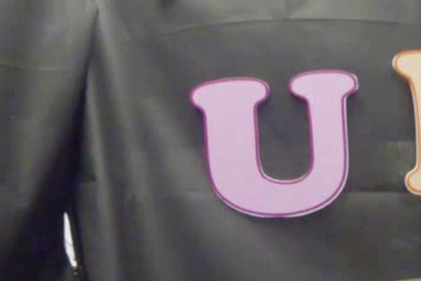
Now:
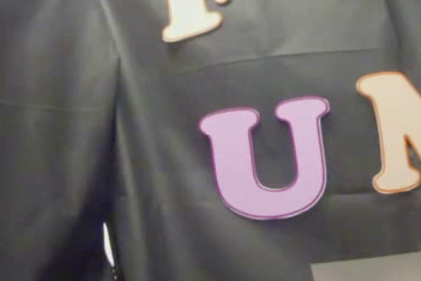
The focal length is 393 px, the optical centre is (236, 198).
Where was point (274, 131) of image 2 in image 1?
[286, 109]
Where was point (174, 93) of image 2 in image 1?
[162, 54]
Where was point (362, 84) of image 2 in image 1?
[399, 62]
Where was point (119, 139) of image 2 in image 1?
[89, 108]
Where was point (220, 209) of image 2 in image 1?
[211, 202]
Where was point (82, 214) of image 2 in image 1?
[35, 205]
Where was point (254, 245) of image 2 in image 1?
[253, 248]
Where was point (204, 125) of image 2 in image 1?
[198, 96]
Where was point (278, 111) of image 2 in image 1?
[294, 84]
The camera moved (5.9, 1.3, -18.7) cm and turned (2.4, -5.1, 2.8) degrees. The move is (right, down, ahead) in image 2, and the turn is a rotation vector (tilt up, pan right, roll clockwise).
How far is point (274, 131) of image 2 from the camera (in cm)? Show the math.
In image 1: (286, 109)
Lens distortion: too large to triangulate
Depth by eye: about 88.6 cm
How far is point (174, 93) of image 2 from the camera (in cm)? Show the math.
In image 1: (162, 54)
Lens distortion: too large to triangulate
Depth by eye: about 94.8 cm
